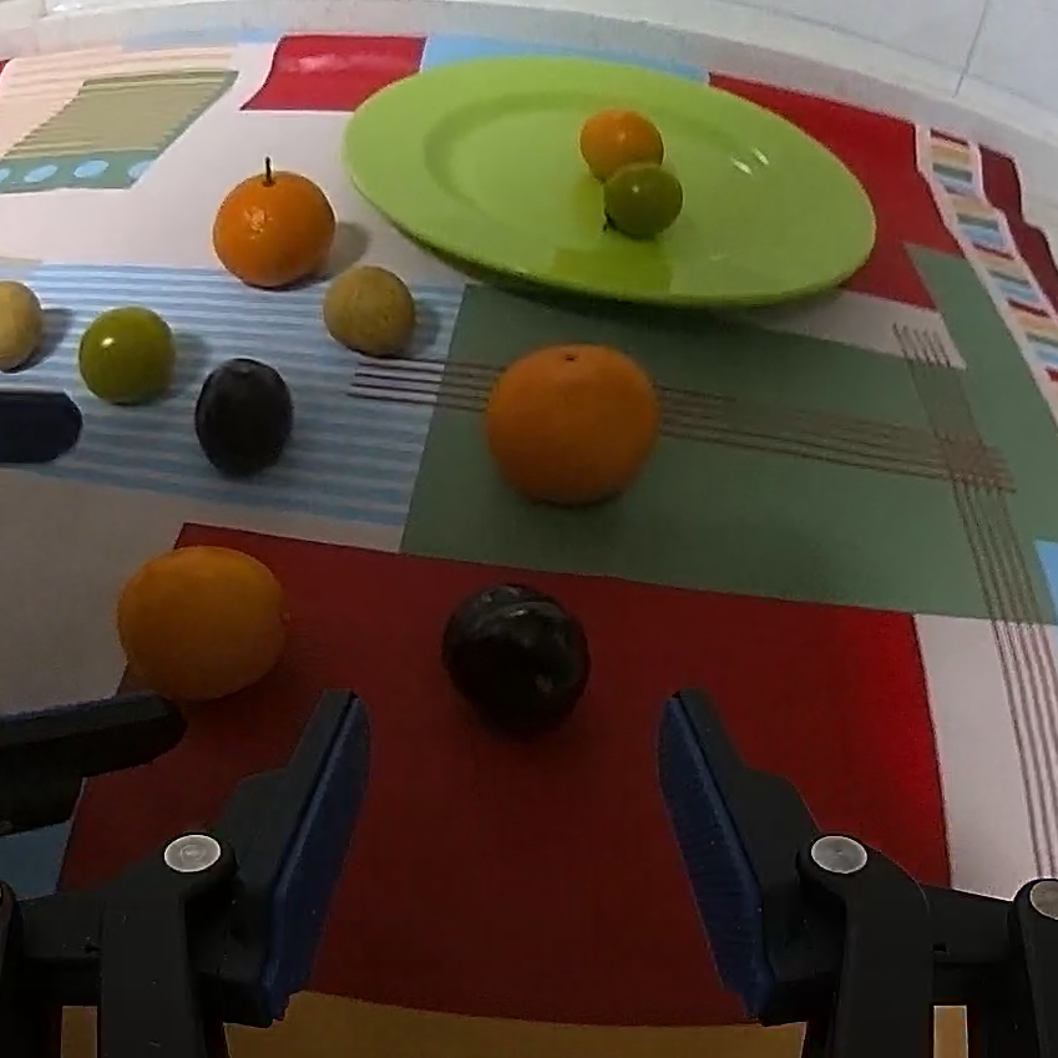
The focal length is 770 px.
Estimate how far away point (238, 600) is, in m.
0.138
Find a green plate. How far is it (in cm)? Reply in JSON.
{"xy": [464, 152], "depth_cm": 29.8}
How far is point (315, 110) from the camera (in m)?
0.335
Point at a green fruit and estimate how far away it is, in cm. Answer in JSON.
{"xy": [125, 349], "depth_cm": 18.9}
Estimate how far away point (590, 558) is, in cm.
18.2
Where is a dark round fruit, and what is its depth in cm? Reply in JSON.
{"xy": [512, 647], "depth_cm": 13.8}
